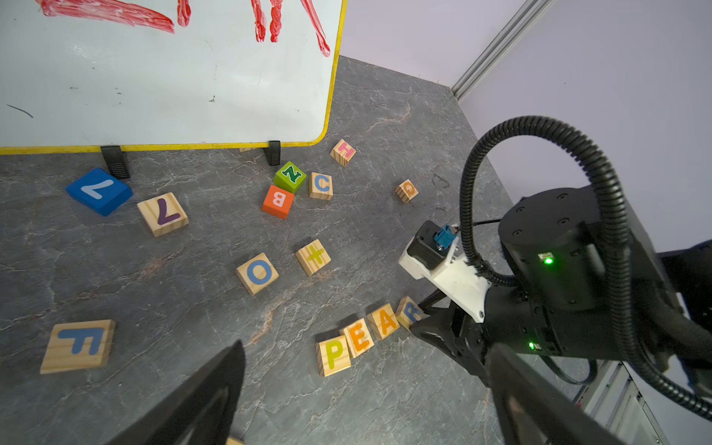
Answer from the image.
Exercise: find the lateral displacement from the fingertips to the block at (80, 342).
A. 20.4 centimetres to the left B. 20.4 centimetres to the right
A
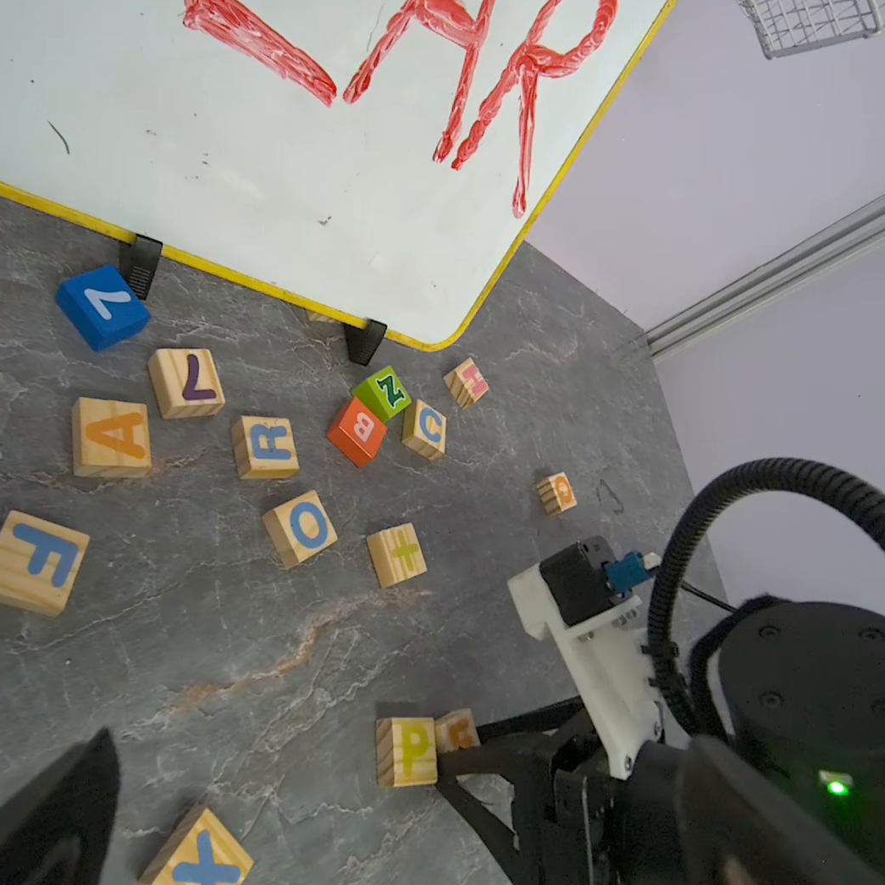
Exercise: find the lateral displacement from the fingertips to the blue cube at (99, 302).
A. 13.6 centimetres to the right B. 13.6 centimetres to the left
B
